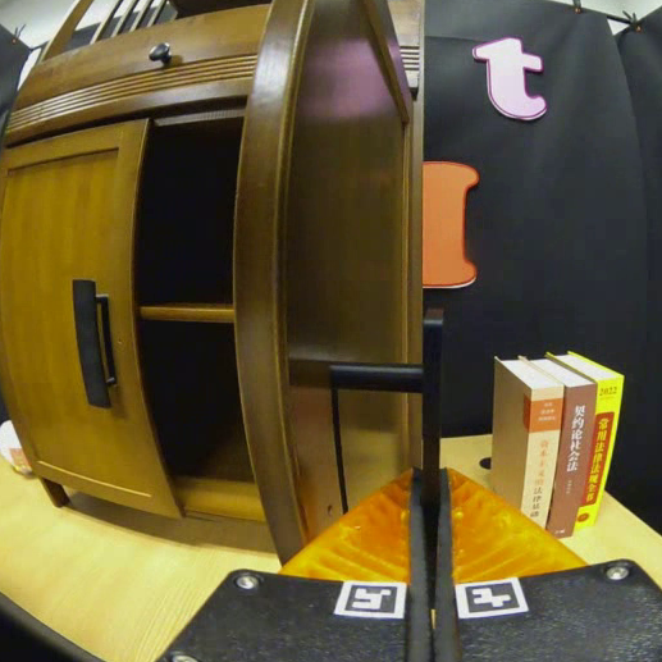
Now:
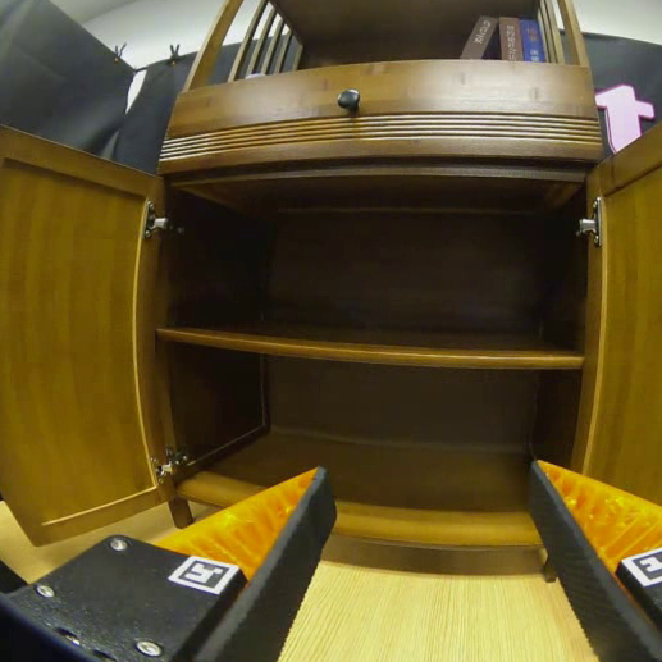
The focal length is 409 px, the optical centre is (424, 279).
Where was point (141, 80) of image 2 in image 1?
[35, 57]
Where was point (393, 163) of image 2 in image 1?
[193, 110]
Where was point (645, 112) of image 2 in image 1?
[532, 64]
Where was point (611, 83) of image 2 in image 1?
[496, 36]
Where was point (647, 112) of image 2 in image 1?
[534, 64]
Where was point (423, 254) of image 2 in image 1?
hidden
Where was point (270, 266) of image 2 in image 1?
hidden
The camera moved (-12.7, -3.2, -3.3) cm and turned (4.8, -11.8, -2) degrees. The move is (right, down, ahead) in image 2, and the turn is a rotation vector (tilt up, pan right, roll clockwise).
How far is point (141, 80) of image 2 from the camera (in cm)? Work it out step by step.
Match in image 1: (35, 57)
Lens distortion: too large to triangulate
Depth ≈ 107.4 cm
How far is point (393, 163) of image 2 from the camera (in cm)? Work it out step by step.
Match in image 1: (193, 110)
Lens distortion: too large to triangulate
Depth ≈ 44.3 cm
